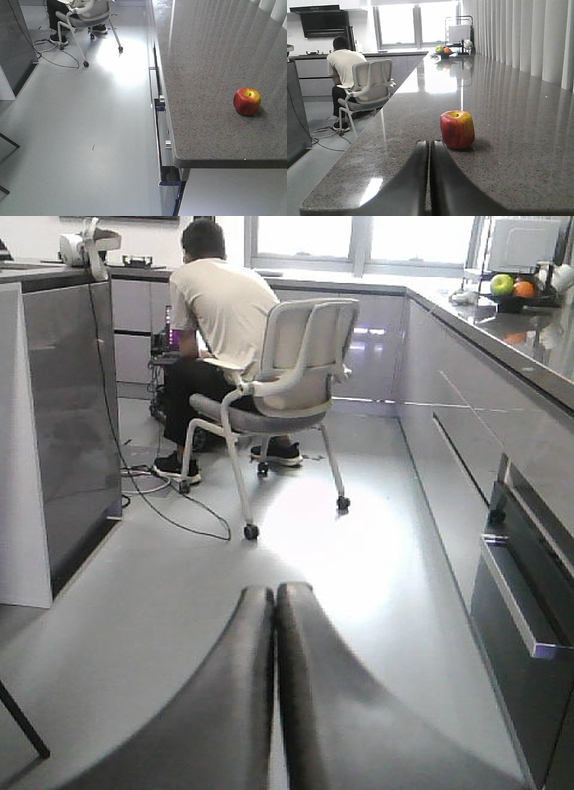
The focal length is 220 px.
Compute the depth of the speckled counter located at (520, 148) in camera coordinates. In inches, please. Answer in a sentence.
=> The depth is 16.5 inches.
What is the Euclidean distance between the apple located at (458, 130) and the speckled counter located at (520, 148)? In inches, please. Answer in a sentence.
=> The distance is about 4.9 inches.
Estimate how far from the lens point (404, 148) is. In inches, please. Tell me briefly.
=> 17.4 inches.
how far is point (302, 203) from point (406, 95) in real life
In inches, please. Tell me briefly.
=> Close to 23.3 inches.
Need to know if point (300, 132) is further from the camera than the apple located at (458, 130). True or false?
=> True.
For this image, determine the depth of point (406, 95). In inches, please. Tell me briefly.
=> Approximately 34.2 inches.
